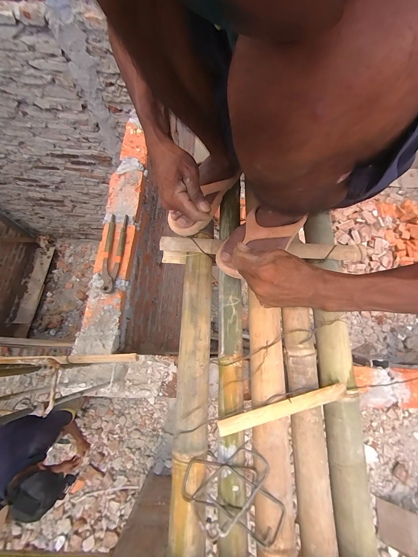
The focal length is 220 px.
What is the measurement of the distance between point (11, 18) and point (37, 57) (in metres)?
0.126

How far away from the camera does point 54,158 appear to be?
5.028ft

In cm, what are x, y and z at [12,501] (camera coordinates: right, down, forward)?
(-82.7, 93.6, 94.1)

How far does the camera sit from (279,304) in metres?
0.314

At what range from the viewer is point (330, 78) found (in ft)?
0.301

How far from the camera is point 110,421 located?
2.054 metres

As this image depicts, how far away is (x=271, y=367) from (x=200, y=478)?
0.216 metres

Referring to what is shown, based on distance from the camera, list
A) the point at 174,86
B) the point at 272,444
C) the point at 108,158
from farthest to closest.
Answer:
1. the point at 108,158
2. the point at 272,444
3. the point at 174,86

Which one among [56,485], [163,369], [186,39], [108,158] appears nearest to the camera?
[186,39]

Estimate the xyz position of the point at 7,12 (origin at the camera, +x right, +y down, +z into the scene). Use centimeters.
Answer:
(-82.2, -108.6, 91.4)

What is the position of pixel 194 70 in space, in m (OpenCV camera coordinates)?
(-0.016, -0.230, 0.248)

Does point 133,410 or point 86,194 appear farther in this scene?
point 133,410

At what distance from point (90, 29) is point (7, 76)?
53.8 cm

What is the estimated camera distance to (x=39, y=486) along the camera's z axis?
3.148 ft

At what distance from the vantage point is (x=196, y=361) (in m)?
0.427

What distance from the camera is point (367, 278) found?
26.8cm

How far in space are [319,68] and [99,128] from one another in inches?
64.90

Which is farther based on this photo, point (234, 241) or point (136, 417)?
point (136, 417)

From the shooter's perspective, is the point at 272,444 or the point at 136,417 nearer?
the point at 272,444

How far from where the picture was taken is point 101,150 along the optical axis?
4.858 feet

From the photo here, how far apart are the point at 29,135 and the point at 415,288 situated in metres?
1.978

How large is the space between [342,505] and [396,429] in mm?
2382

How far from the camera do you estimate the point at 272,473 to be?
1.198 ft
